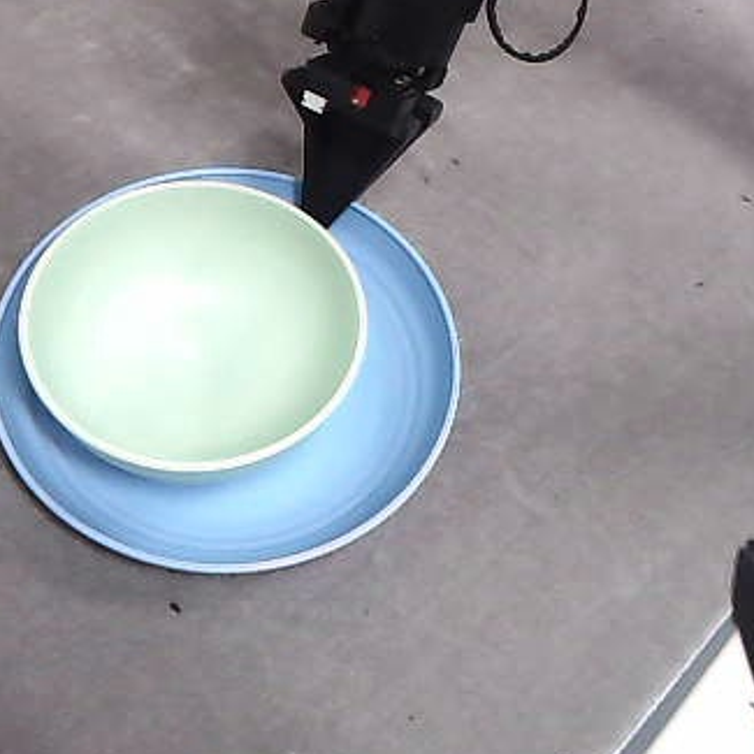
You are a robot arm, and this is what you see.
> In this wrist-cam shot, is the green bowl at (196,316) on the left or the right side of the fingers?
Hmm, left.
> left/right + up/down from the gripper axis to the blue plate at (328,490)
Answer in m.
You'd move 0.010 meters left and 0.149 meters down.
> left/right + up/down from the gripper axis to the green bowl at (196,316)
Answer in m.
Move 0.071 meters left and 0.094 meters down.
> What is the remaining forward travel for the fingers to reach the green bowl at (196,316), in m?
It's 0.346 meters.
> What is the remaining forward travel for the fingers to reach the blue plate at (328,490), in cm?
Roughly 28.3 centimeters.
